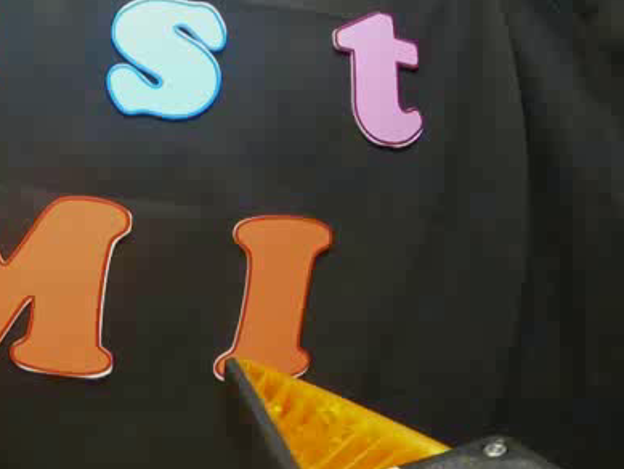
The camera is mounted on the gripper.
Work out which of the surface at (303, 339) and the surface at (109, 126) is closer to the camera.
surface at (109, 126)

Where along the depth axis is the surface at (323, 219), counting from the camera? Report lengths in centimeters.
84.2

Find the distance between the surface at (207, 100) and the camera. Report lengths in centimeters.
77.6

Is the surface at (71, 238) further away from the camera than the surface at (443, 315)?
No.

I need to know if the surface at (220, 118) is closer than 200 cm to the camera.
Yes.

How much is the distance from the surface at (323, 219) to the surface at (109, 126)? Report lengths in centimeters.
37.2

